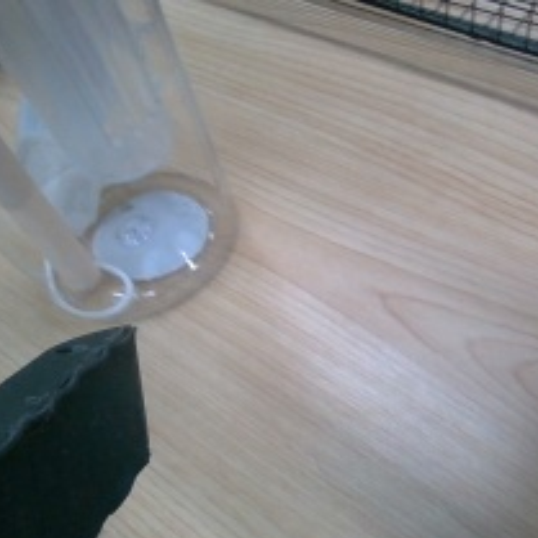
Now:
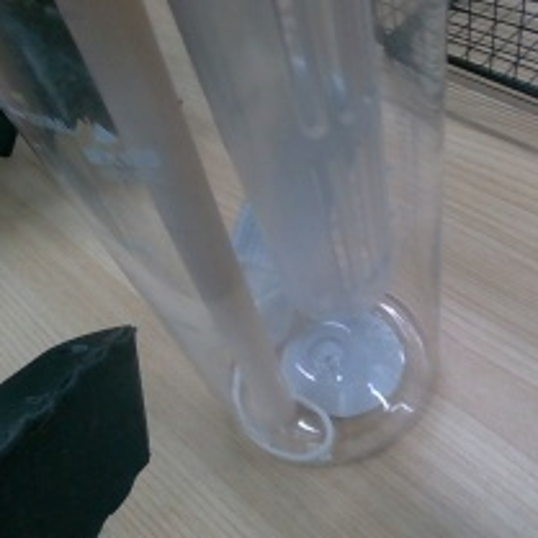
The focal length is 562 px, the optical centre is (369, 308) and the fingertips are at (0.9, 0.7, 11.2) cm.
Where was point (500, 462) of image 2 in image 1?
[286, 301]
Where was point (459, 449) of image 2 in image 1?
[250, 294]
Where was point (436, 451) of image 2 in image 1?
[229, 298]
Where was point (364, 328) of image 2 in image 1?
[172, 206]
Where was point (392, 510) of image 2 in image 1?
[186, 350]
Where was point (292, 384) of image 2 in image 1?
[101, 258]
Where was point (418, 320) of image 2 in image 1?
[218, 192]
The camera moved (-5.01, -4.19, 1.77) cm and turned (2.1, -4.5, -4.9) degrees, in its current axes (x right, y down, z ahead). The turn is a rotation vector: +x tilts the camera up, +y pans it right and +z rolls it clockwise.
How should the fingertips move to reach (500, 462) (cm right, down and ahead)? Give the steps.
Match in image 1: (286, 301)
Lens distortion: small
With the camera's turn undone = (286, 301) rotated by (-2.1, 4.5, 4.9) degrees = (331, 316)
Parallax in x = 331 - 500 = -169 px
Pixels from centre = 331 - 369 = -38 px
Depth = (focal length * move right - pixels from centre * move ahead) / parallax = (562 * (-5.01) - (-38) * 1.77) / (-169) = (-2815.62 - (-67.26)) / (-169) = -2748.36 / (-169) = 16.3 cm
Right of the camera = (x - centre x) * depth / focal length = (500 - 369) * 16.3 / 562 = 3.8 cm
Down from the camera = (y - centre y) * depth / focal length = (462 - 308) * 16.3 / 562 = 4.5 cm
From the fingertips = (right, down, depth) - fingertips = (3.8, 4.5, 16.3) - (0.9, 0.7, 11.2) = (2.9, 3.8, 5.1) cm
Is that point where the fingertips would close? no
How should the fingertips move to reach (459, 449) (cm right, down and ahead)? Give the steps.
Match in image 1: (250, 294)
Lens distortion: small
With the camera's turn undone = (250, 294) rotated by (-2.1, 4.5, 4.9) degrees = (296, 307)
Parallax in x = 296 - 459 = -163 px
Pixels from centre = 296 - 369 = -73 px
Depth = (focal length * move right - pixels from centre * move ahead) / parallax = (562 * (-5.01) - (-73) * 1.77) / (-163) = (-2815.62 - (-129.21)) / (-163) = -2686.41 / (-163) = 16.5 cm
Right of the camera = (x - centre x) * depth / focal length = (459 - 369) * 16.5 / 562 = 2.6 cm
Down from the camera = (y - centre y) * depth / focal length = (449 - 308) * 16.5 / 562 = 4.1 cm
From the fingertips = (right, down, depth) - fingertips = (2.6, 4.1, 16.5) - (0.9, 0.7, 11.2) = (1.7, 3.4, 5.3) cm
Is that point where the fingertips would close? no
